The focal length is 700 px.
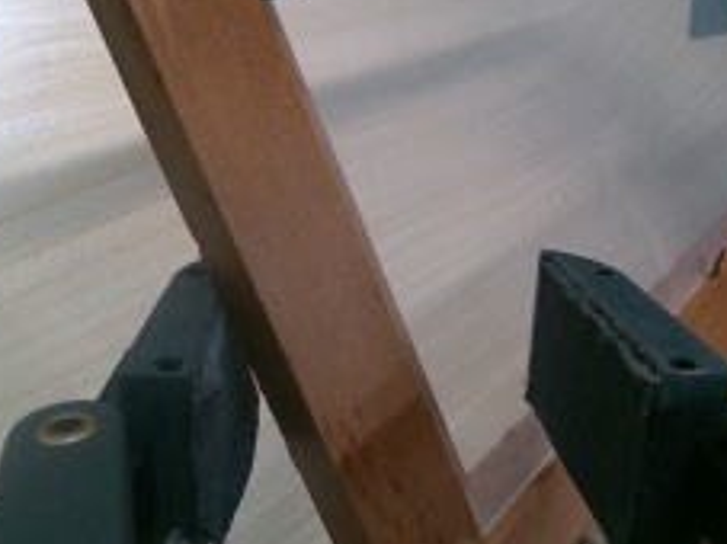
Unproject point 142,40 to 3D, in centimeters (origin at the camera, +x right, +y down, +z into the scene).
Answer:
(-2.4, -2.5, 7.2)

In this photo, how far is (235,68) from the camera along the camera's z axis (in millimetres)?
80

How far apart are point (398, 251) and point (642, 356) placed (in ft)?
0.144

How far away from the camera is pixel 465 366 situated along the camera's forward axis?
104mm

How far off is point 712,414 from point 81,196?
156 millimetres

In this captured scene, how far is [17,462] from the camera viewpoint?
0.060m

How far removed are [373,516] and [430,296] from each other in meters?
0.036

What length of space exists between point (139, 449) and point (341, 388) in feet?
0.081

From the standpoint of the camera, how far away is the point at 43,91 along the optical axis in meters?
0.193

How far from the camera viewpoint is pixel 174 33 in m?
0.075

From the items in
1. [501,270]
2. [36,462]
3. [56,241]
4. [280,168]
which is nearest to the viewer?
[36,462]

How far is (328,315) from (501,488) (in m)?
0.039

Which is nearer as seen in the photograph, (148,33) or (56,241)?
(148,33)

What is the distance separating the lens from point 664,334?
0.248 ft

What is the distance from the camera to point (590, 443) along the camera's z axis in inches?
3.23

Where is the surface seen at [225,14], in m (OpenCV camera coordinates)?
(-0.016, -0.030, 0.080)

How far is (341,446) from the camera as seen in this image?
0.082 m

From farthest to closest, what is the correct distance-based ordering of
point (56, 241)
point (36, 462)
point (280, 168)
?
point (56, 241) → point (280, 168) → point (36, 462)

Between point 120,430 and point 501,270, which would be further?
point 501,270

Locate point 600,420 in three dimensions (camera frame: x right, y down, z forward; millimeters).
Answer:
(26, 17, 80)

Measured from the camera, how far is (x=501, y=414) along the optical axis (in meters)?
0.105
